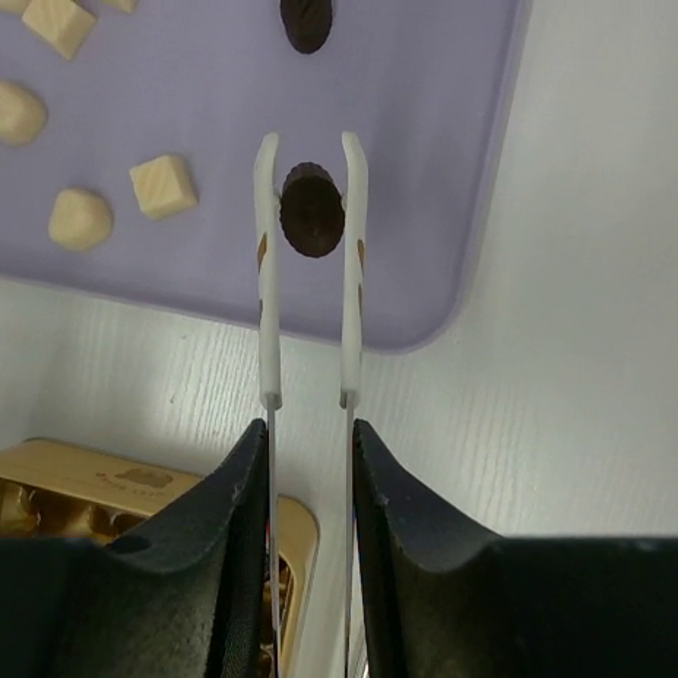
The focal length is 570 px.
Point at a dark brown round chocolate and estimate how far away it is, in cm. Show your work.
Position in the image: (300, 22)
Edge pixels: (285, 27), (330, 27)
Size in the image = 330 - 285 = 45 px
Real size: about 2.2 cm
Distance from the camera = focal length * real size / size in the image = 570 * 2.2 / 45 = 27.9 cm
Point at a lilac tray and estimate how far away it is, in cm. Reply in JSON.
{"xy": [193, 79], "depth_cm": 29.2}
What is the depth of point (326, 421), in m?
0.295
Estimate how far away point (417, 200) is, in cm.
27.8
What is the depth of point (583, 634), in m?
0.032
